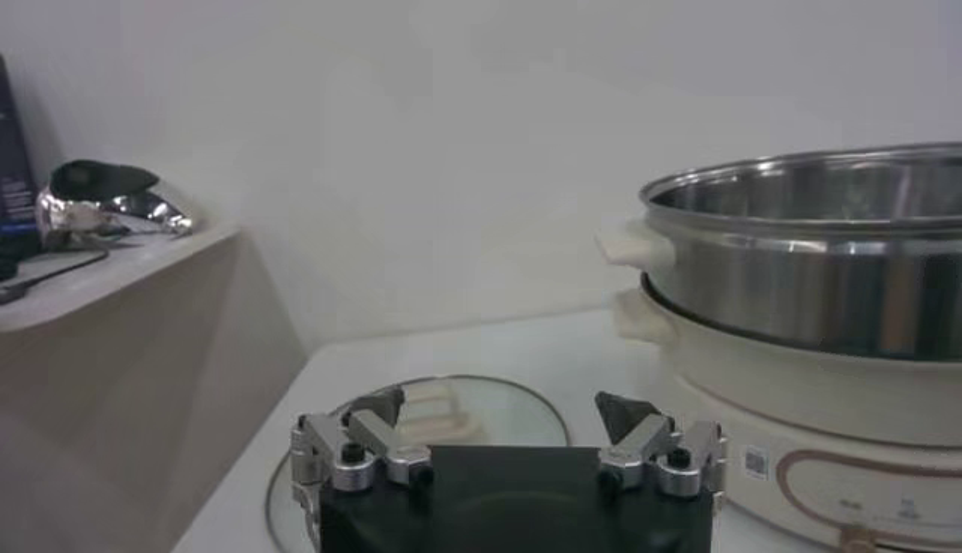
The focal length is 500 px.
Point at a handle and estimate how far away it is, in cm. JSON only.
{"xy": [633, 247], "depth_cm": 34.1}
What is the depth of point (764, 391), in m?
0.300
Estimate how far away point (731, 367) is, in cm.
31.2
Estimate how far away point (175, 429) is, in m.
0.832
